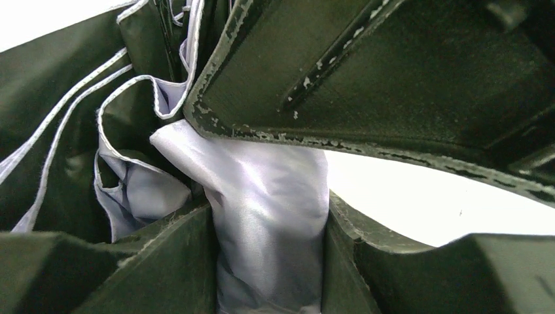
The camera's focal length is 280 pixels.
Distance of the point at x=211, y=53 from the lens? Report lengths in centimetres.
10.0cm
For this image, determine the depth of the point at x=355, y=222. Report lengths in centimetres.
9.2cm
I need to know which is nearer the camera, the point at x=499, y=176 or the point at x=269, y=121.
the point at x=499, y=176
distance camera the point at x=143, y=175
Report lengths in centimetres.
10.9cm
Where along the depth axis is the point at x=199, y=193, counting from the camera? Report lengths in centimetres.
11.6cm
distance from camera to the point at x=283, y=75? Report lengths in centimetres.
7.1cm
